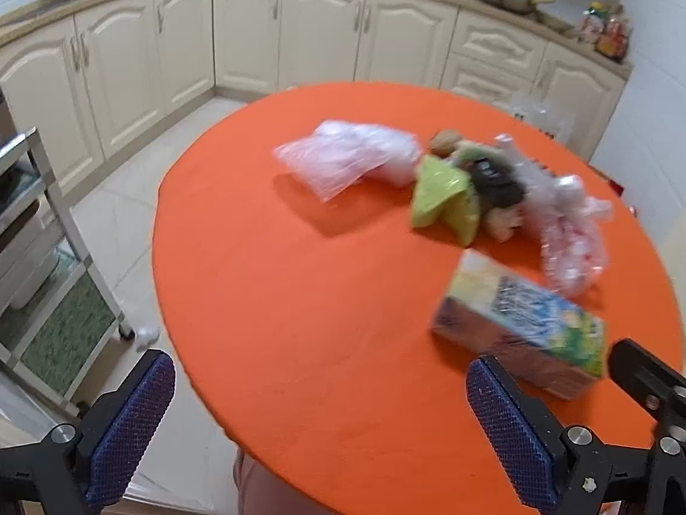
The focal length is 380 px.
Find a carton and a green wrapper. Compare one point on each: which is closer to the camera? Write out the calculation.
Carton: pixel (519, 319), depth ≈ 25.0 cm
Green wrapper: pixel (439, 193), depth ≈ 36.1 cm
Comparison: 25.0 < 36.1
Closer: carton
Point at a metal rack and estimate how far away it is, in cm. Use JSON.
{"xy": [16, 265], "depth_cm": 65.3}
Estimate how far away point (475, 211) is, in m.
0.356
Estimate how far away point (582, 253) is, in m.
0.307
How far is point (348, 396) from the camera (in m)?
0.252
